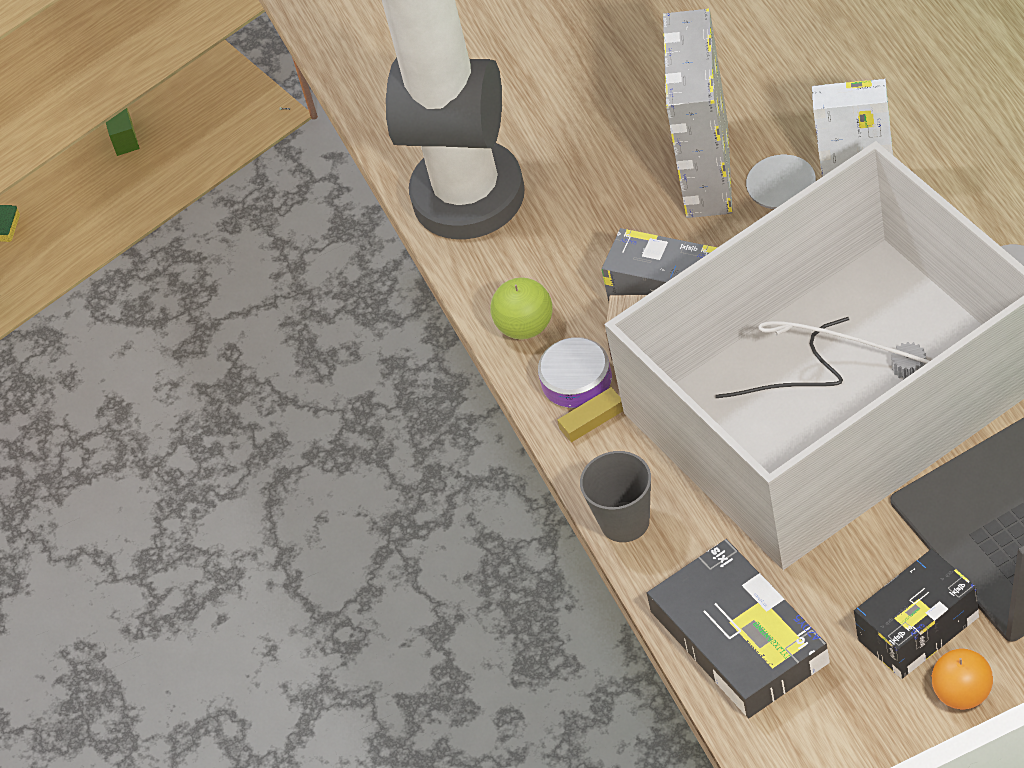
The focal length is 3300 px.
<question>How far does the gear at (907, 363) lie from the point of view of this shot? Report lengths in metres. Leave out the unit.</question>
<answer>3.83</answer>
<question>If I'm looking through this camera, how far away is the box at (738, 628)? Report lengths in metres. Leave out the unit.</question>
<answer>3.63</answer>
<question>Estimate how far the cup at (618, 494) lies from the box at (738, 628) in the physical scene. Report lengths in metres. Leave out the unit.</question>
<answer>0.25</answer>
<question>Check whether the distance from the camera to point (746, 619) exceeds 7 metres.</question>
<answer>No.</answer>
<question>What depth does the camera see the cup at (618, 494) at? Report lengths in metres. Leave out the unit.</question>
<answer>3.79</answer>
<question>depth of point (739, 561)
Report lengths in metres. Leave out the unit.</question>
<answer>3.68</answer>
<question>For this image, determine the depth of point (592, 109). Report lengths in metres. Leave out the unit.</question>
<answer>4.19</answer>
